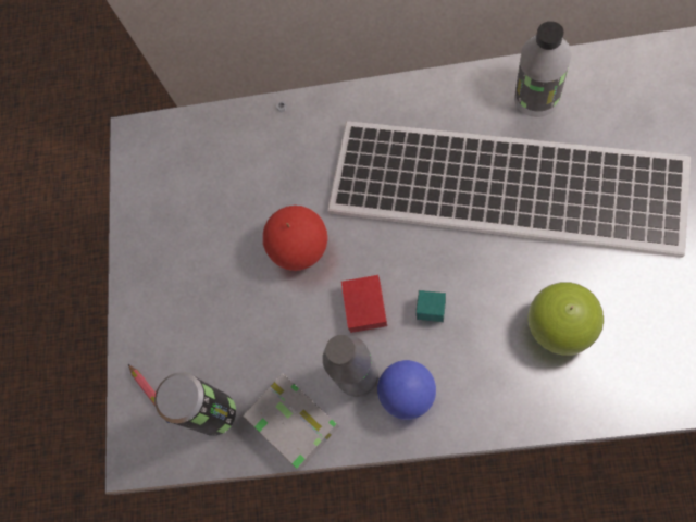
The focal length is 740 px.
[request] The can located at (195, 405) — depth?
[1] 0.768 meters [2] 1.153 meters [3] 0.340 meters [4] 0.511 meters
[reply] [1] 0.768 meters
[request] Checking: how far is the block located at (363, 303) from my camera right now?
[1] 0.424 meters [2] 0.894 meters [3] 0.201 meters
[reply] [2] 0.894 meters
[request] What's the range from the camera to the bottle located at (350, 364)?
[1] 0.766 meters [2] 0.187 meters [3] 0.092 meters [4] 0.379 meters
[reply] [1] 0.766 meters
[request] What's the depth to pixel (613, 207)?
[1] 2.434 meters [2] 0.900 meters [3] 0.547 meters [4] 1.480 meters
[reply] [2] 0.900 meters
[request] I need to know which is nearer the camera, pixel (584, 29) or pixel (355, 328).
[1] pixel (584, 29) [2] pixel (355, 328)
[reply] [2] pixel (355, 328)
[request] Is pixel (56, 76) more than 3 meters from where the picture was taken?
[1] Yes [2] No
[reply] [2] No
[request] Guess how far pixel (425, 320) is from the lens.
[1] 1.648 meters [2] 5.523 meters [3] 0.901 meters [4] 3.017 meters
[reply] [3] 0.901 meters
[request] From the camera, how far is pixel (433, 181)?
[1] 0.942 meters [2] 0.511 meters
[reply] [1] 0.942 meters
